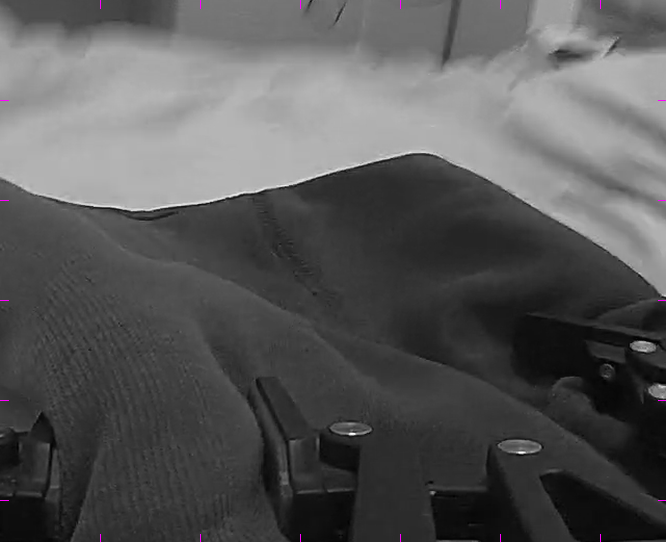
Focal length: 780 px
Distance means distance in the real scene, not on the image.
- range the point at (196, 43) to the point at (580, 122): 1.28 meters
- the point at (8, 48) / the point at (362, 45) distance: 1.11 meters
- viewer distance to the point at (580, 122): 0.65 meters
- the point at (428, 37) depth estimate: 1.99 meters
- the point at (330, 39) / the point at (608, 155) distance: 1.45 meters
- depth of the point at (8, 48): 0.98 meters
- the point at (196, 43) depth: 1.75 meters
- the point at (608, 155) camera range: 0.53 meters
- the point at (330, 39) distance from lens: 1.88 meters
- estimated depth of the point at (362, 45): 1.92 meters
